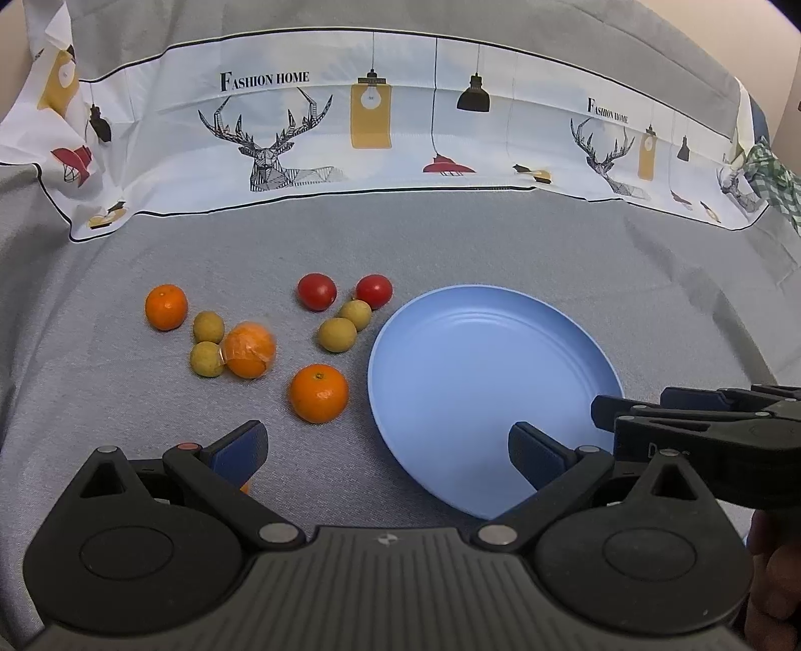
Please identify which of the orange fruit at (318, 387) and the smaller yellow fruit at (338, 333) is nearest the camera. The orange fruit
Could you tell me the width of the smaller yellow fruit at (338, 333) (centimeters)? Approximately 3 cm
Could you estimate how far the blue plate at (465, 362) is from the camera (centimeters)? Approximately 29 cm
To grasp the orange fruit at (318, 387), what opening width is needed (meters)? Approximately 0.04 m
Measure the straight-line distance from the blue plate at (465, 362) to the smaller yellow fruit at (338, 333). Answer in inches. Approximately 4 in
